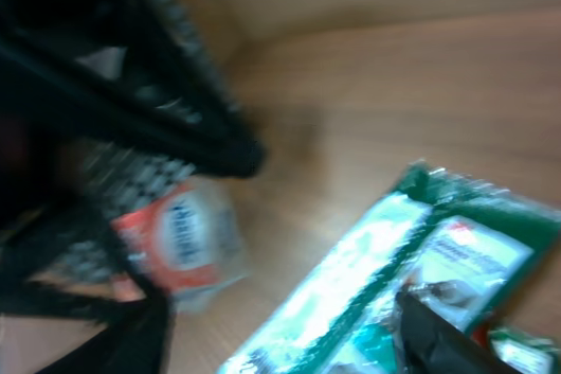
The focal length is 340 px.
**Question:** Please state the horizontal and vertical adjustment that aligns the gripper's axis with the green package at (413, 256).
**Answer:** Right 106 millimetres, down 102 millimetres.

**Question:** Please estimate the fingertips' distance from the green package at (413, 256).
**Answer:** 218 millimetres.

